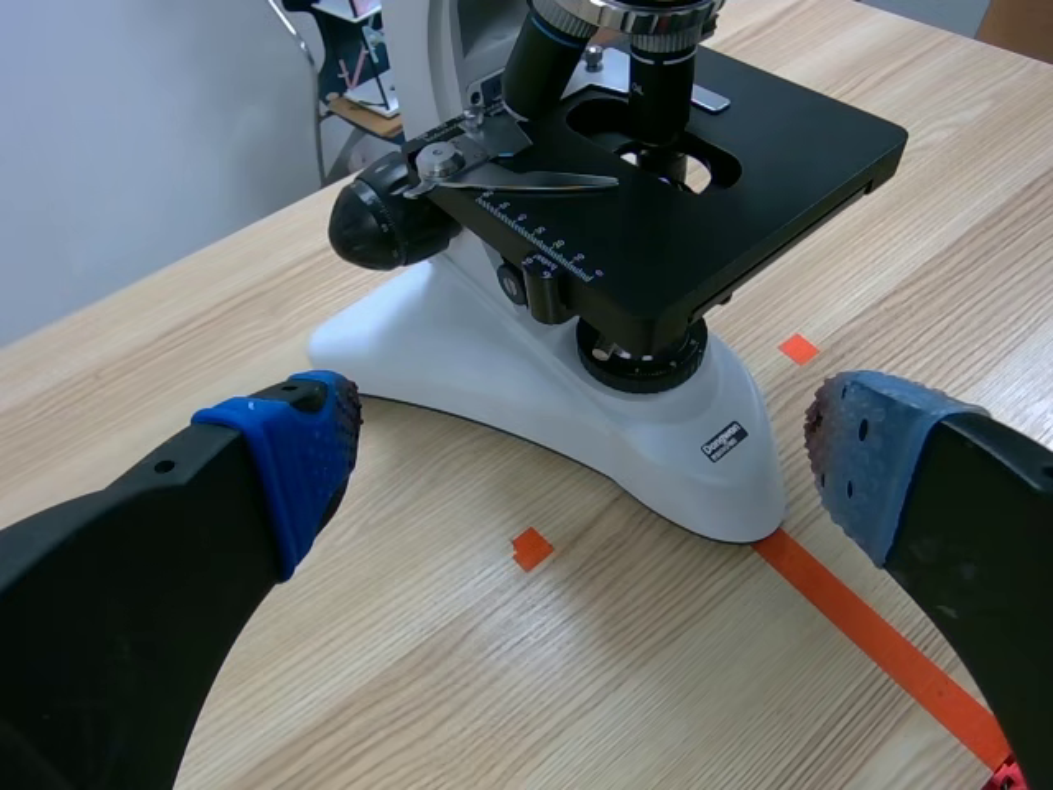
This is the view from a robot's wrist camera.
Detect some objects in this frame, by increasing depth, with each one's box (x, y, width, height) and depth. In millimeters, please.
- white and black microscope: [309, 0, 598, 543]; 230 mm
- orange tape: [754, 528, 256, 242]; 292 mm
- orange tape: [512, 528, 41, 43]; 350 mm
- orange tape: [778, 334, 41, 31]; 413 mm

